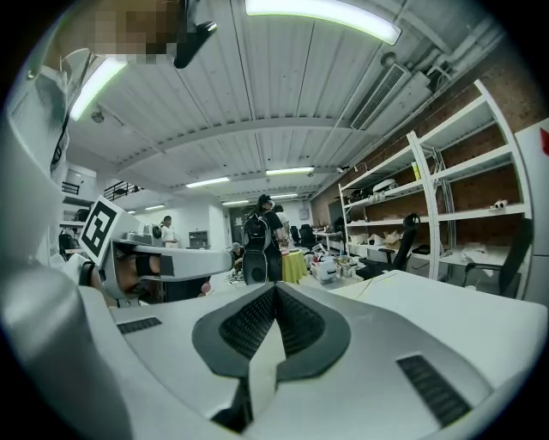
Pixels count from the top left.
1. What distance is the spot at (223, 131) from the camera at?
186.2 centimeters
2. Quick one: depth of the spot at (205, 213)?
480.4 centimeters
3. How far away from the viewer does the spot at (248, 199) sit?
538.4 centimeters
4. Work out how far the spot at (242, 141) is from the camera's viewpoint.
241.0 centimeters
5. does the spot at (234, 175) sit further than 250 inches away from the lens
No
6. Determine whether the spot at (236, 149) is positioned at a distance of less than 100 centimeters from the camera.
No
